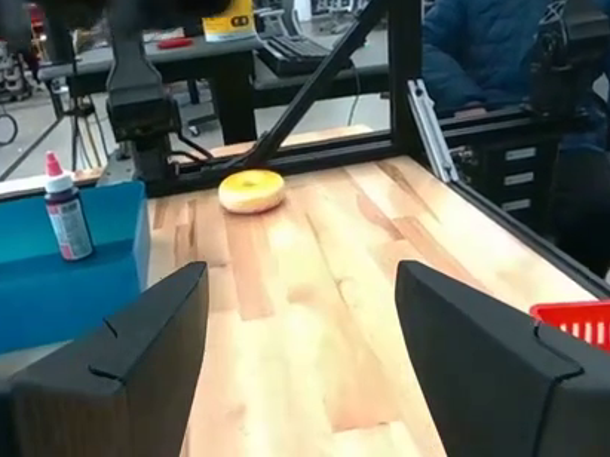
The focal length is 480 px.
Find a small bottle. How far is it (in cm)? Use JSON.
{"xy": [64, 212], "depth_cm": 50.2}
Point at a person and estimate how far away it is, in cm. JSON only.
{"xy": [490, 30], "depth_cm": 120.2}
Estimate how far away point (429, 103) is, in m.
0.64
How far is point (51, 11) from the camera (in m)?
0.29
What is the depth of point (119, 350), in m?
0.07
